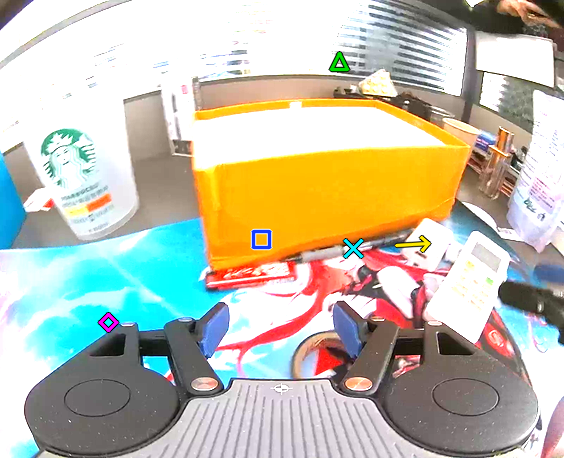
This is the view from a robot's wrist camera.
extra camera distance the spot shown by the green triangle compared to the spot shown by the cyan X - 18.3 centimeters
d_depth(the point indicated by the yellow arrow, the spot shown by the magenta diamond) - 4.2 centimeters
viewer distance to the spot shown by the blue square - 22.1 centimeters
